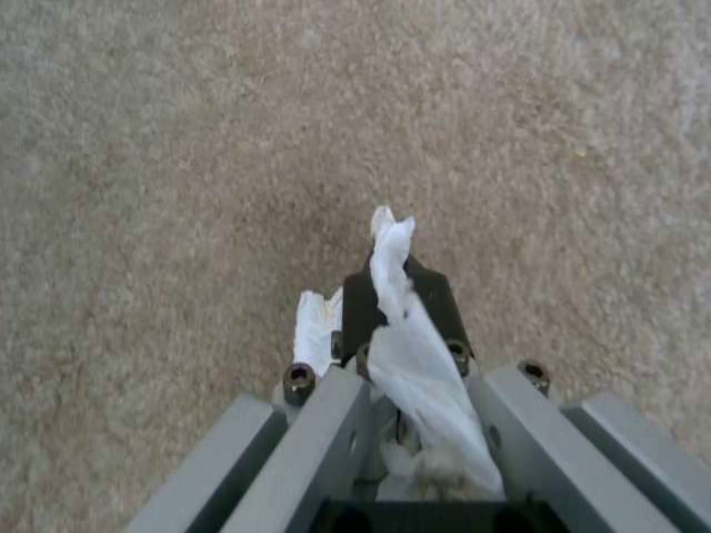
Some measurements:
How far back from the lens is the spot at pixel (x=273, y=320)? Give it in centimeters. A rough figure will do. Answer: That's 14 cm.
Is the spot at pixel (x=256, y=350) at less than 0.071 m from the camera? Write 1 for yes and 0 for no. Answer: 0
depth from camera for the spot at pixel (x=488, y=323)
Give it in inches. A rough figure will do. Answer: About 6 in from the camera.
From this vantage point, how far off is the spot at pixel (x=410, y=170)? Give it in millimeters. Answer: It's about 147 mm away.
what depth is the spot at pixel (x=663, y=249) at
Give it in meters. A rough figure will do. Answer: Its depth is about 0.15 m.
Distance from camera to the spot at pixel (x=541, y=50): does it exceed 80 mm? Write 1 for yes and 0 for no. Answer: 1
